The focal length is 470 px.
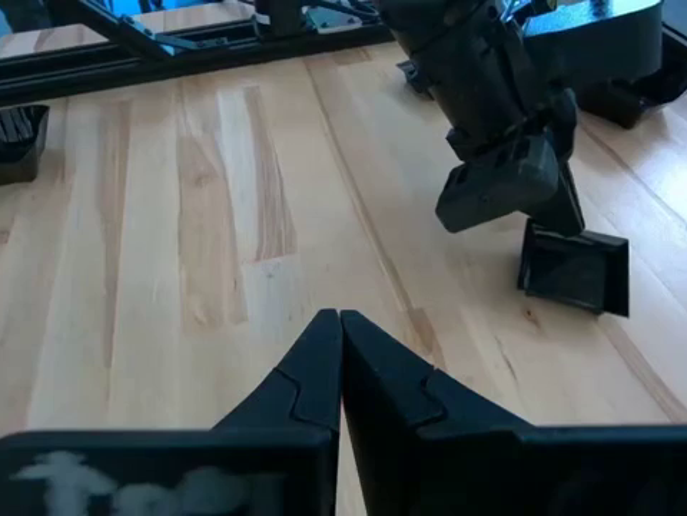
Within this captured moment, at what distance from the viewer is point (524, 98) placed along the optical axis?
25.7cm

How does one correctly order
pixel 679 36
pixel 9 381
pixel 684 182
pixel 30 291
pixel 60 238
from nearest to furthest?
pixel 9 381
pixel 30 291
pixel 60 238
pixel 684 182
pixel 679 36

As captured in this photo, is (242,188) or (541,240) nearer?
(541,240)

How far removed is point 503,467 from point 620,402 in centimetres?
26.9

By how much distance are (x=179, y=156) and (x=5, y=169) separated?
147 millimetres

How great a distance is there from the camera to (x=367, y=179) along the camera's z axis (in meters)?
0.381

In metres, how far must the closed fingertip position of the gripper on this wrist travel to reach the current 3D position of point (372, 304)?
0.195

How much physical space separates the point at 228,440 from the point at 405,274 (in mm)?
289

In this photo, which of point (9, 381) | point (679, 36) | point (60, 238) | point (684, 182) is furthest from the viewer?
point (679, 36)

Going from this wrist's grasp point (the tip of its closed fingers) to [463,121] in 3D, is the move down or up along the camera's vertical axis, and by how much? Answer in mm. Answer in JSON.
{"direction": "up", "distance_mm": 96}

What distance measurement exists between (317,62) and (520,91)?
30.5 cm

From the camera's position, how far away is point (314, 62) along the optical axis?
506 millimetres

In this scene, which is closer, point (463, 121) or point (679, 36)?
point (463, 121)

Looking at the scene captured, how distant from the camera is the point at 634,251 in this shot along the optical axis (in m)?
0.331

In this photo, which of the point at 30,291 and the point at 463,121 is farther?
the point at 30,291

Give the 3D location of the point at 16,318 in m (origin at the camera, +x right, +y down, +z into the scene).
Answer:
(-0.220, 0.041, 0.295)

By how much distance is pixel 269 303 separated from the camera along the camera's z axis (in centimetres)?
30.4

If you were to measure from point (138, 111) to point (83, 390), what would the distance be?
0.300 metres

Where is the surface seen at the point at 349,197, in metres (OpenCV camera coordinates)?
(0.004, -0.048, 0.368)

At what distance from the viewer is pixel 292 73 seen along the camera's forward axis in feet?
1.611

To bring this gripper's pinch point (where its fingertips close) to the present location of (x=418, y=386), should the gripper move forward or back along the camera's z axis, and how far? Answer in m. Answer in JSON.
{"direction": "back", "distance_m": 0.039}

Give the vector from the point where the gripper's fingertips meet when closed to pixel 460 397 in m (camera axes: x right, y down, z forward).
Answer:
(0.015, 0.002, -0.042)

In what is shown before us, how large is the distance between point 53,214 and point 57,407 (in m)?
0.174

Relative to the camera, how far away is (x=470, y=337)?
288mm

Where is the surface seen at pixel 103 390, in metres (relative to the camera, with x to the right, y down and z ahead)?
(-0.141, 0.078, 0.264)

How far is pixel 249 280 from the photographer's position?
316 mm

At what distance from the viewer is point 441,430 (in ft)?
0.192
